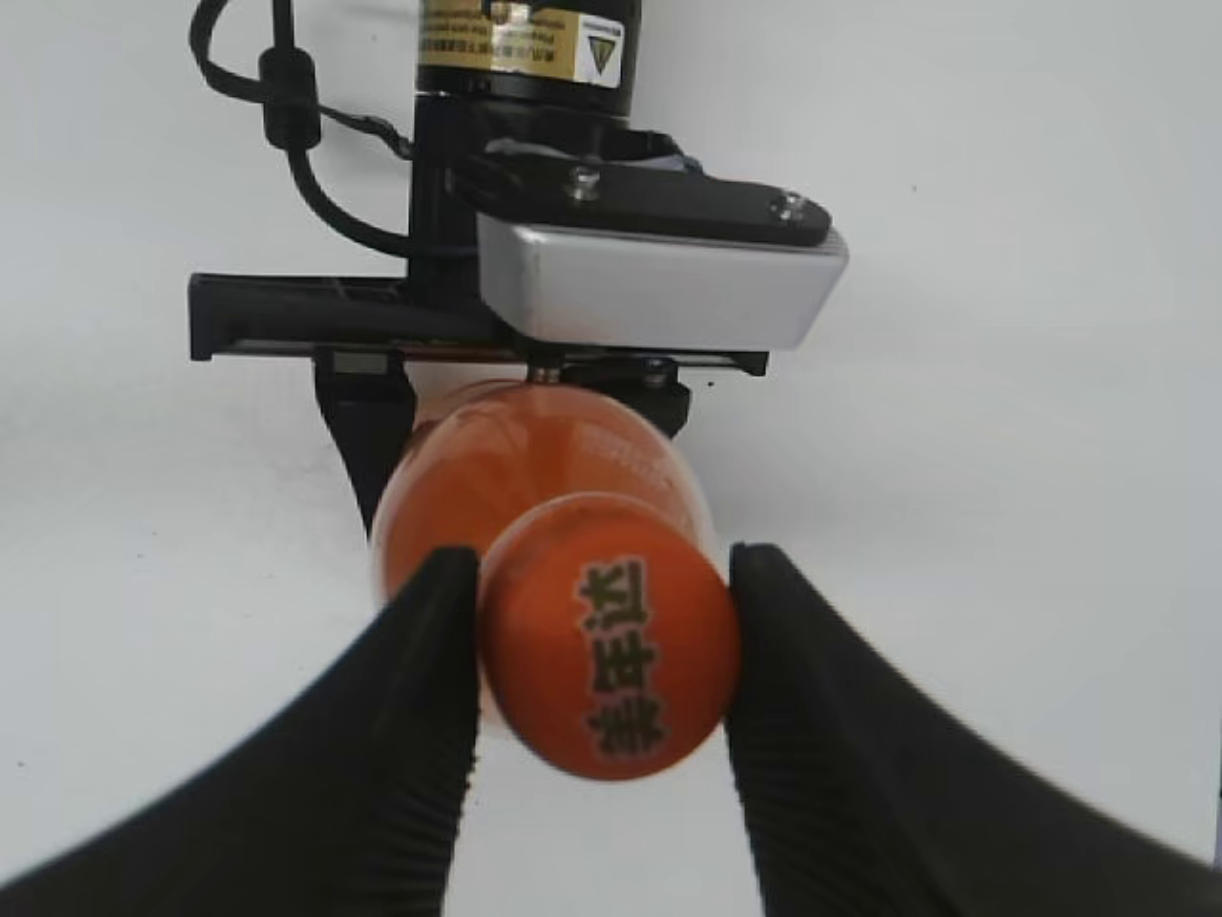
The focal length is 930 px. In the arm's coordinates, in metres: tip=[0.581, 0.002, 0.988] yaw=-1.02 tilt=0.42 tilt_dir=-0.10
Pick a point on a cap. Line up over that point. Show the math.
Cap: at (608, 660)
Going straight down, the gripper lands at: (608, 625)
Gap right in the image ≈ -0.006 m
Gap up in the image ≈ 0.002 m
Image right, in the arm's axes = (cos(yaw), sin(yaw)) = (cos(-1.02), sin(-1.02)) = (0.523, -0.852)
Image up, in the arm's axes = (-sin(yaw), cos(yaw)) = (0.852, 0.523)
Move = gap right × image right + gap up × image up = -0.006 × (0.523, -0.852) + 0.002 × (0.852, 0.523) = (-0.001, 0.006) m
Goal = tip + move = (0.581, 0.002) + (-0.001, 0.006) = (0.580, 0.008) m
Length of the move = √((-0.001)² + 0.006²) = 0.006 m
Lined up before the move (within 0.02 m)? 0.006 < 0.02, so yes
